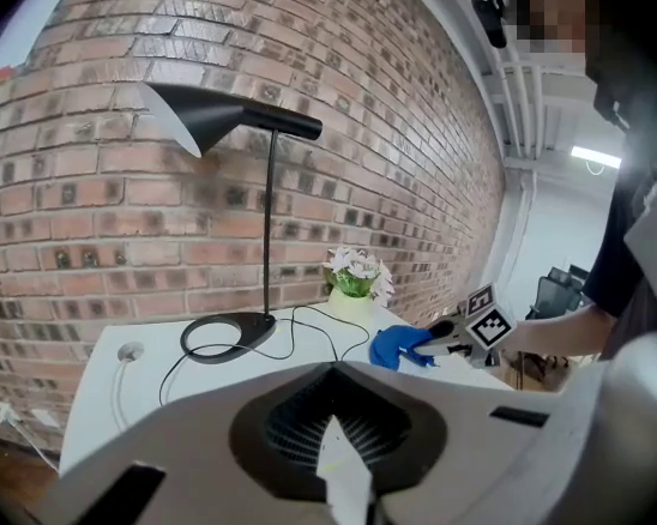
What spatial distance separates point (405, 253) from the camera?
0.787m

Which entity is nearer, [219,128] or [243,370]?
[219,128]

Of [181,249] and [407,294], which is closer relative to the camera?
[181,249]

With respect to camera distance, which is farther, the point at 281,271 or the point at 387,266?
the point at 387,266

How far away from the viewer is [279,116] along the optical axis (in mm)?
262

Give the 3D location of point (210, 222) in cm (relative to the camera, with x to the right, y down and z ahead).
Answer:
(-24.6, -8.6, 33.4)

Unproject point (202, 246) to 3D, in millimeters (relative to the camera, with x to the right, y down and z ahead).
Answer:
(-268, -36, 338)

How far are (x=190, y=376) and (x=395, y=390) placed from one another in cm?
33.5

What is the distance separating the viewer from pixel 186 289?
13.38 inches

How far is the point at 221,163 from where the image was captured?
12.17 inches

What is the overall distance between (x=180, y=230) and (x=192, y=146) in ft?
0.542

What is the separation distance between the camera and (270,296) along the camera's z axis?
0.472 metres

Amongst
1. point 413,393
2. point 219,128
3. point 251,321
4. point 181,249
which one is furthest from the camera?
point 251,321

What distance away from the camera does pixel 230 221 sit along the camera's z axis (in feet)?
1.176

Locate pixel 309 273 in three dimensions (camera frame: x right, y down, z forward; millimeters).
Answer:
(-54, 33, 523)

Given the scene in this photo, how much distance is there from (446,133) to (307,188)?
2.804 ft

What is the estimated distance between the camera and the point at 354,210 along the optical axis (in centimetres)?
54.2

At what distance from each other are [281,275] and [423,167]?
2.381ft

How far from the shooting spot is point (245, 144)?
0.321m

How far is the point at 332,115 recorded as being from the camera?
1.312ft

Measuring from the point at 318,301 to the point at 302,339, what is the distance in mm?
194

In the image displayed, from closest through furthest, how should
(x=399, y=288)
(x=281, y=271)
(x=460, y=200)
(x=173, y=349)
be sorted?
(x=173, y=349), (x=281, y=271), (x=399, y=288), (x=460, y=200)
